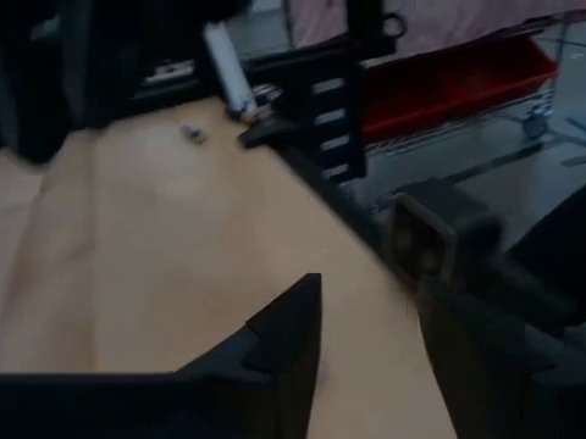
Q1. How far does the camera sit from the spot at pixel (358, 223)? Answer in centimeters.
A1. 25.0 centimeters

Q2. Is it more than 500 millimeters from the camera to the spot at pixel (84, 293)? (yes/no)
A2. no

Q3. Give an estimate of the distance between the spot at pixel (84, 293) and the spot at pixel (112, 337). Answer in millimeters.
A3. 47 millimeters

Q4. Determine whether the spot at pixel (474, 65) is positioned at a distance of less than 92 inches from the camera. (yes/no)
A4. yes

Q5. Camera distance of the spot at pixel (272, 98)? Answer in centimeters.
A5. 54.2 centimeters

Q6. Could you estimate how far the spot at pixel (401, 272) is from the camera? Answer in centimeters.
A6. 19.1 centimeters

